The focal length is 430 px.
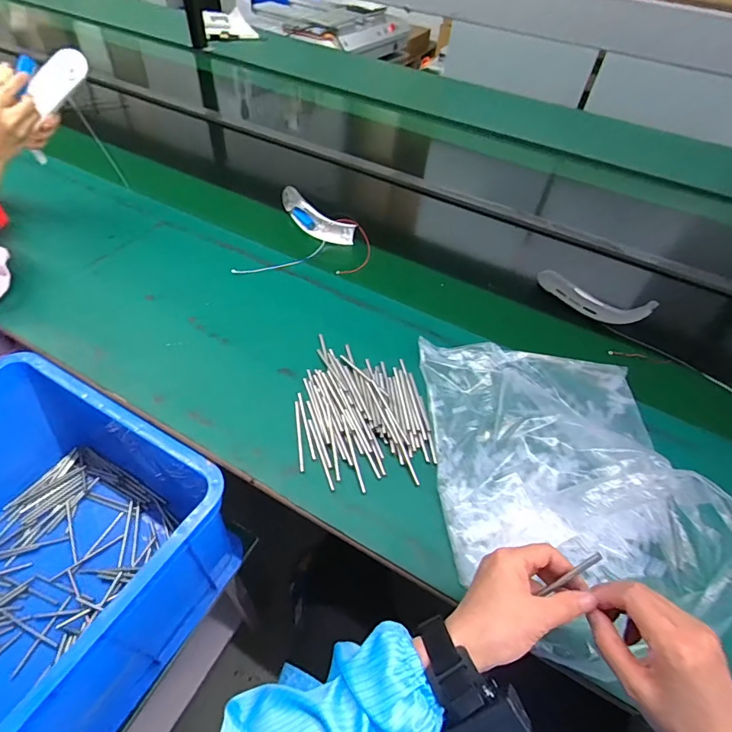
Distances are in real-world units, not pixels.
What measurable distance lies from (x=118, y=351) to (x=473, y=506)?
547mm

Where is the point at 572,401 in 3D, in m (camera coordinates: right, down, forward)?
(0.293, 0.050, 0.614)

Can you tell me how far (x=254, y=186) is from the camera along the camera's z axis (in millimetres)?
2026

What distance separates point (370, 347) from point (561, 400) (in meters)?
0.289

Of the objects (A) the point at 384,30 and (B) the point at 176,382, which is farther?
(A) the point at 384,30

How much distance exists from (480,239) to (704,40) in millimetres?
961

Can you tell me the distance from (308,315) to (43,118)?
54.8 centimetres

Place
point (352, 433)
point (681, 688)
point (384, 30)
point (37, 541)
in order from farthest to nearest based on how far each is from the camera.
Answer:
point (384, 30) > point (37, 541) > point (352, 433) > point (681, 688)

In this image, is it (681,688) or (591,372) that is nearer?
(681,688)

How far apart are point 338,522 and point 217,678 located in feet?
2.574

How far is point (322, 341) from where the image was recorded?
68.5 cm

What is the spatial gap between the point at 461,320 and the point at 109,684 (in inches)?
28.96

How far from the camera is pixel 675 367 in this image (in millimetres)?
734

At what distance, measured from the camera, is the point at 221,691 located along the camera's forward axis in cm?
98.3

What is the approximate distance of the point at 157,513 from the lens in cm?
74.2

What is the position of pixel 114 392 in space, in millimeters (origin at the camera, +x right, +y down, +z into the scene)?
(-343, 36, 591)

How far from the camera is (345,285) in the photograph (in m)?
0.784

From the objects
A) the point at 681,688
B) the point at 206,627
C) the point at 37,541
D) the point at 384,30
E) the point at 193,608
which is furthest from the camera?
the point at 384,30

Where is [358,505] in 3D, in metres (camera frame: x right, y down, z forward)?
(-0.009, 0.167, 0.518)

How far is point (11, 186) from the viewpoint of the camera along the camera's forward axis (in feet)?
2.777

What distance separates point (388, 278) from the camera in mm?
864

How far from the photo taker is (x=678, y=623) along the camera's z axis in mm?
320

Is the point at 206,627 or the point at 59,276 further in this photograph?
the point at 206,627
